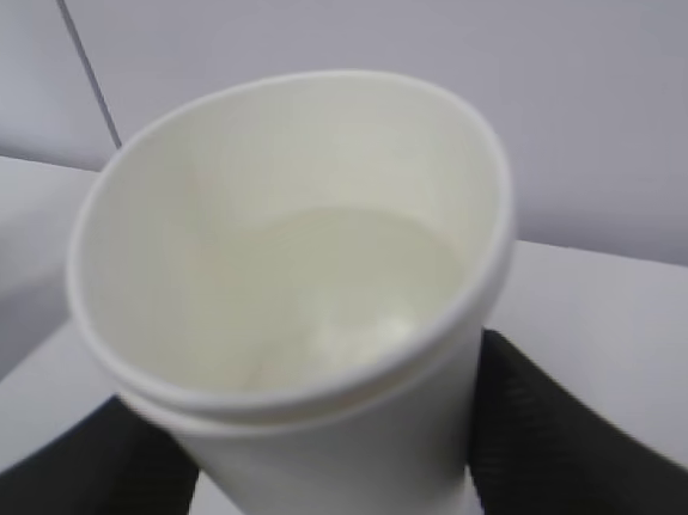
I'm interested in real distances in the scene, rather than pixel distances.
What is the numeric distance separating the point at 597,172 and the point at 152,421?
26.0 cm

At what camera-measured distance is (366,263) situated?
131 mm

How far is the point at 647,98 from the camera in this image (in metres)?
0.254

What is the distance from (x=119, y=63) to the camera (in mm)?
388

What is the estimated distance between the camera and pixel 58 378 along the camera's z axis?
288 mm

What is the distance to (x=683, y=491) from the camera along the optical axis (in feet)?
0.221

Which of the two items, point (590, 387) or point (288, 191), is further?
point (590, 387)

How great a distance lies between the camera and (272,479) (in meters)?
0.084

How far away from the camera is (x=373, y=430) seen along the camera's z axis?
2.98 inches

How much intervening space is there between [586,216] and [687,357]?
3.61 inches

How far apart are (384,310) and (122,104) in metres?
0.340

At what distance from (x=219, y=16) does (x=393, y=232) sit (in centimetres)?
25.4

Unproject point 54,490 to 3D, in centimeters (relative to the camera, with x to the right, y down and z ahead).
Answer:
(-3.4, 2.7, 6.9)

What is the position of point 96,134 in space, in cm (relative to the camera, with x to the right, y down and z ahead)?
(-18.9, -9.4, 44.7)

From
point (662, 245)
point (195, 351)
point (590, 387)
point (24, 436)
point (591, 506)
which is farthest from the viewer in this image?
point (662, 245)

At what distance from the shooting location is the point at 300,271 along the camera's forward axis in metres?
0.134

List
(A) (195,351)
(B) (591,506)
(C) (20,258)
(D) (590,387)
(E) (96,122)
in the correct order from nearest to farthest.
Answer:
(B) (591,506), (A) (195,351), (D) (590,387), (C) (20,258), (E) (96,122)

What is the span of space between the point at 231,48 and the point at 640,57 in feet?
0.698

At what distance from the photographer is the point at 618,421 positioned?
223mm

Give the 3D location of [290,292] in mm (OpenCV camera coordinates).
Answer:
(-13, 8, 137)

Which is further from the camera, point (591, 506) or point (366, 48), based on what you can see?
point (366, 48)

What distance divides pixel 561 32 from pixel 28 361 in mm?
298

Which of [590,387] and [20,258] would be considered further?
[20,258]
